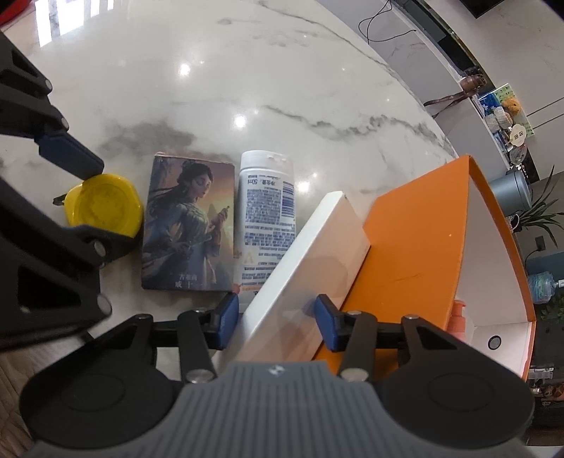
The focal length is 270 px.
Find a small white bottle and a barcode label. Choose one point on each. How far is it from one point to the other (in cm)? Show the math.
Small white bottle: at (265, 217), depth ~ 17.9 cm
Barcode label: at (288, 188), depth ~ 19.3 cm
Gap in the image plane ~ 2.8 cm
Depth gap = 19.3 - 17.9 = 1.4 cm
Total distance = sqrt(gap in the image plane**2 + depth gap**2) = sqrt(2.8**2 + 1.4**2) = 3.1 cm
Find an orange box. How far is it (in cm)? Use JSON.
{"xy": [439, 234], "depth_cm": 14.7}
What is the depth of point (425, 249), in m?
0.152
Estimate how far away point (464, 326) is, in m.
0.254
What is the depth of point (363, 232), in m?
0.205
